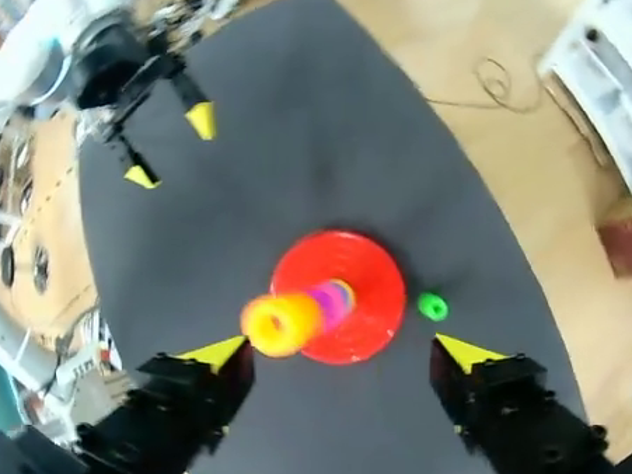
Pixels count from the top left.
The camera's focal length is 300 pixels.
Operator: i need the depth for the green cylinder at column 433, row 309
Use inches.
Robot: About 12.6in from the camera.
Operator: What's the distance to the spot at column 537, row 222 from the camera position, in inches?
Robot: About 37.7in.
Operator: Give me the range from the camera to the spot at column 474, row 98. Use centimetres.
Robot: 106.5cm.
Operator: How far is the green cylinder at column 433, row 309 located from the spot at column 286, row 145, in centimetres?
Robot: About 29.9cm, straight-line.
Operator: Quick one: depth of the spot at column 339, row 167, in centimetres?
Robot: The spot at column 339, row 167 sits about 39.7cm away.
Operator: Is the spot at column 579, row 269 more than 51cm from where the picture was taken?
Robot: yep
